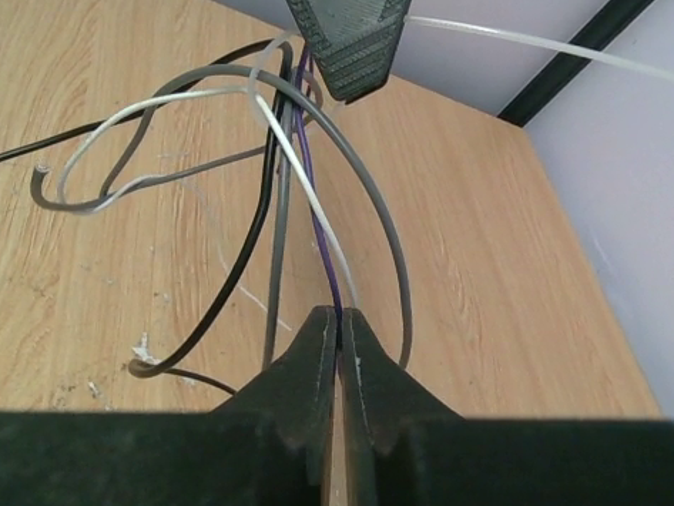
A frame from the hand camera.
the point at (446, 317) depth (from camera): 48 cm
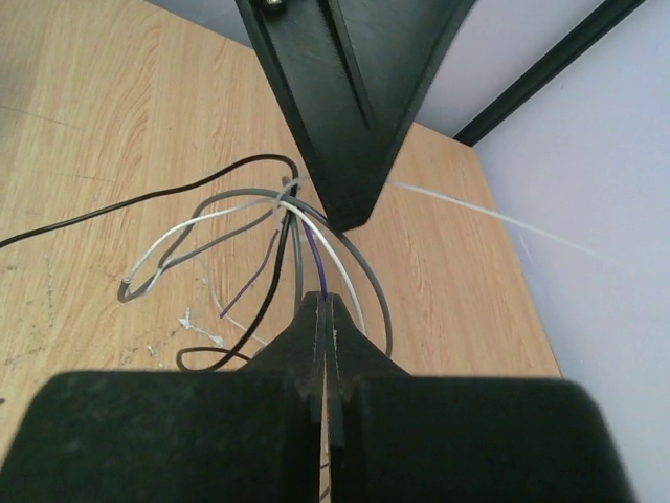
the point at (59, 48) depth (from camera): 38 cm
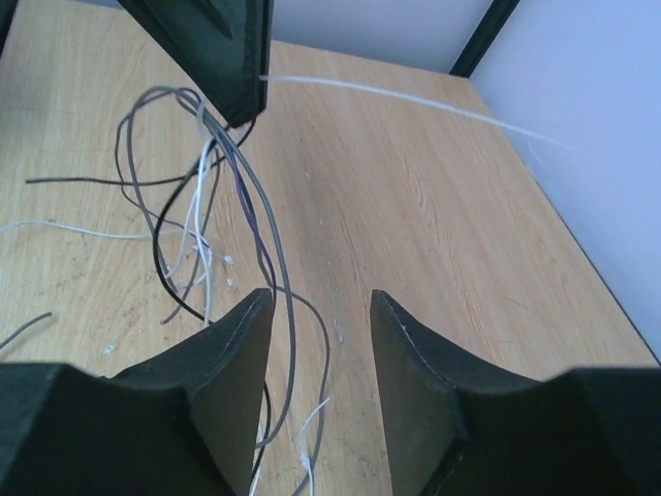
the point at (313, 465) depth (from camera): 30 cm
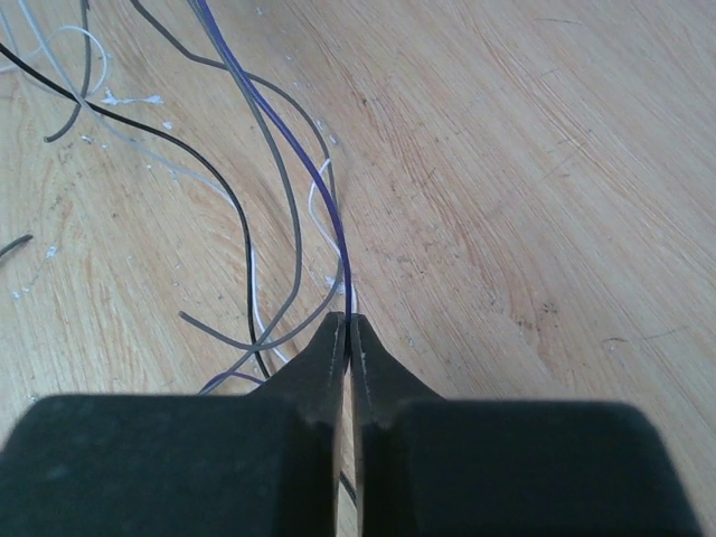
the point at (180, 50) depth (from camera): 32 cm
